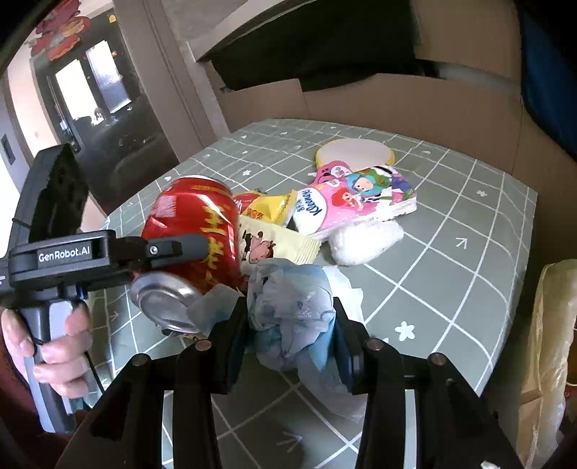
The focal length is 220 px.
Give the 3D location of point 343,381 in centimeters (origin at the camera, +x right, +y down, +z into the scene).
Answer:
(2.2, 5.2, 7.0)

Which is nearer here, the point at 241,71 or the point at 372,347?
the point at 372,347

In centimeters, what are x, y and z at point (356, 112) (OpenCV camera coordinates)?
(13.3, -24.9, 35.3)

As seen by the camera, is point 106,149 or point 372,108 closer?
point 372,108

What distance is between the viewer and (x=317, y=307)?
0.085 m

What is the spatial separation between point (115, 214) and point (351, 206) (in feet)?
1.489

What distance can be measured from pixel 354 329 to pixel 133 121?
7.977 feet

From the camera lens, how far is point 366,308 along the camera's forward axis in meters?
0.137

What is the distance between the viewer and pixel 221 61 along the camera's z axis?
1.624 feet

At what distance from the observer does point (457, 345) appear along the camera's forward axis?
0.099 metres

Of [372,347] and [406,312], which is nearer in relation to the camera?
[372,347]

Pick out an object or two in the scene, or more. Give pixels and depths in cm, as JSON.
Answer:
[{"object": "pink tissue pack", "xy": [353, 202], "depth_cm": 17.3}, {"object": "crumpled pale blue tissue wad", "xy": [289, 307], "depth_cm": 8.7}, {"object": "cartoon sachet", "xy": [274, 245], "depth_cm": 16.0}, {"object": "white wad", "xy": [364, 238], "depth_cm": 15.5}, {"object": "yellow snack bag", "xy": [271, 206], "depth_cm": 17.8}, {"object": "yellow-rimmed round lid", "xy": [353, 153], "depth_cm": 25.6}]

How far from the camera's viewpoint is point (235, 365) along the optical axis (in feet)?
0.247

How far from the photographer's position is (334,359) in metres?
0.085

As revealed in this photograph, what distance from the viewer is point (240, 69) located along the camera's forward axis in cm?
48.1

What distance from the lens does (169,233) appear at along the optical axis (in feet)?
0.461

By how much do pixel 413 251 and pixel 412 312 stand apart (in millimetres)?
54

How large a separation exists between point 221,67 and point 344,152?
0.592 meters
